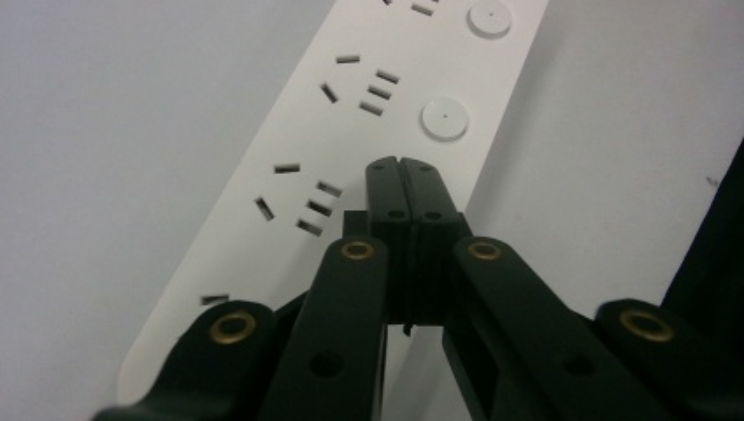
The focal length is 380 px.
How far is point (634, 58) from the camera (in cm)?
16.5
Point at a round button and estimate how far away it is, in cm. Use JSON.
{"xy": [443, 113], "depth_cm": 12.0}
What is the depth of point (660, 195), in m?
0.148
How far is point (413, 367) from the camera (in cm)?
12.9
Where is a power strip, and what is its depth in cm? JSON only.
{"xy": [399, 88], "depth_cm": 12.4}
